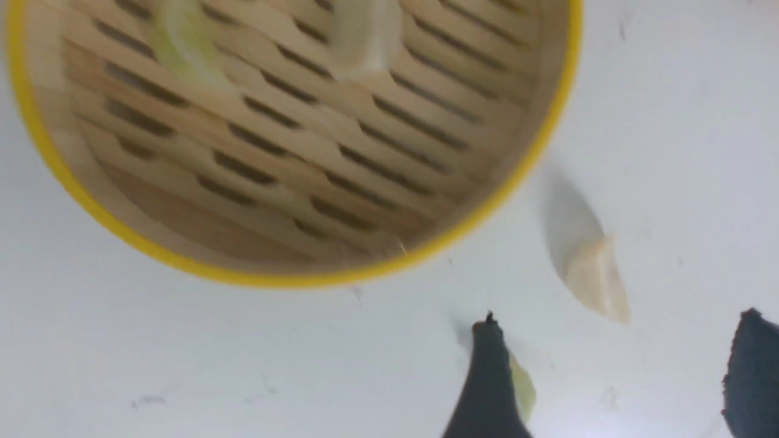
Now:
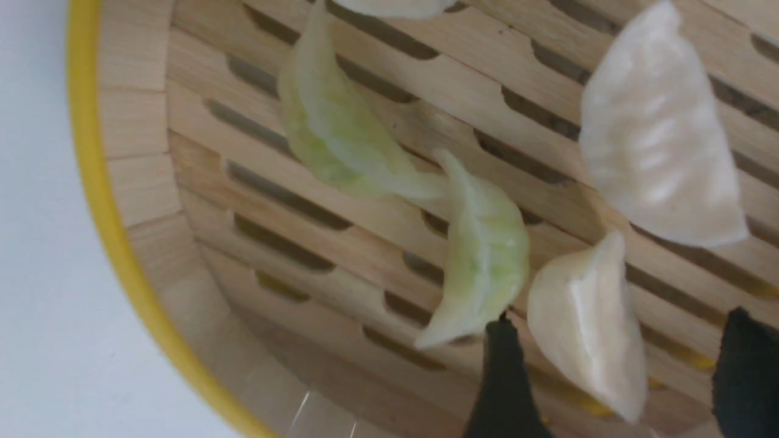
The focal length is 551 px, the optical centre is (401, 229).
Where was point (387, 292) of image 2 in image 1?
[215, 150]
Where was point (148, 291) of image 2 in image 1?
[44, 123]
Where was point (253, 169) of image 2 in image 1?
[119, 65]
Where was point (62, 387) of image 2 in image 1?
out of view
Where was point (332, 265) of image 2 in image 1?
[176, 134]
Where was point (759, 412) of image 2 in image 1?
on the gripper
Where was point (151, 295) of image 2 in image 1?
[46, 127]
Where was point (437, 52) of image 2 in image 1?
out of view
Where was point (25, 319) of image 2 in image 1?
out of view
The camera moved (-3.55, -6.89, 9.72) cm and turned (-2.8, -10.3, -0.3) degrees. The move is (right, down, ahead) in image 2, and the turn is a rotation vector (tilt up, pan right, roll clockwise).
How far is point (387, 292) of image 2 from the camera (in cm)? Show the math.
Match in image 1: (215, 150)
Lens distortion: small
With the camera's turn undone = (215, 150) rotated by (2.8, 10.3, 0.3) degrees = (320, 126)
Parallax in y = 126 - 292 = -166 px
Pixels from centre = 126 - 229 = -103 px
Depth = (focal length * move down - pixels from centre * move ahead) / parallax = (551 * (-6.89) - (-103) * 9.72) / (-166) = (-3796.39 - (-1001.16)) / (-166) = -2795.23 / (-166) = 16.8 cm
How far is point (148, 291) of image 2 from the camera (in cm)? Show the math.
Match in image 1: (44, 123)
Lens distortion: small
With the camera's turn undone = (44, 123) rotated by (2.8, 10.3, 0.3) degrees = (169, 104)
Parallax in y = 104 - 291 = -187 px
Pixels from centre = 104 - 229 = -125 px
Depth = (focal length * move down - pixels from centre * move ahead) / parallax = (551 * (-6.89) - (-125) * 9.72) / (-187) = (-3796.39 - (-1215)) / (-187) = -2581.39 / (-187) = 13.8 cm
